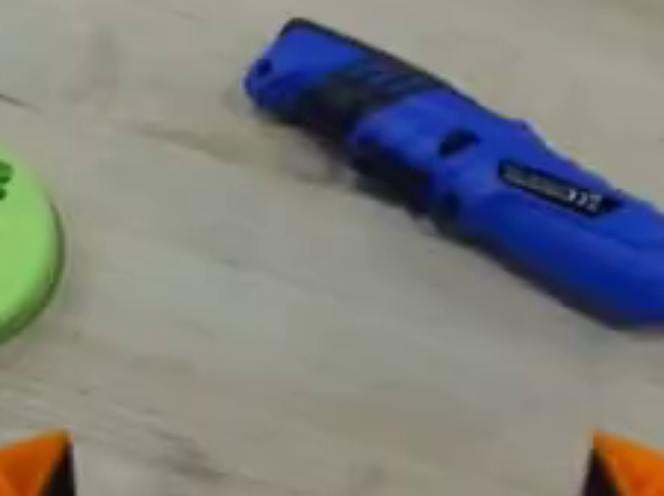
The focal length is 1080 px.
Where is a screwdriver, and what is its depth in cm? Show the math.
Pixel: (479, 169)
Opposite edges: (466, 244), (535, 131)
Apparent span = √((535 - 466)² + (244 - 131)²) = 132 px
Real span ≈ 5.4 cm
Distance from the camera = focal length × real span / apparent span = 1080 × 5.4 / 132 = 44.2 cm
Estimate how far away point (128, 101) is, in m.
0.474
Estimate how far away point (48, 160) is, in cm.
46.4
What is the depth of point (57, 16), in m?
0.481
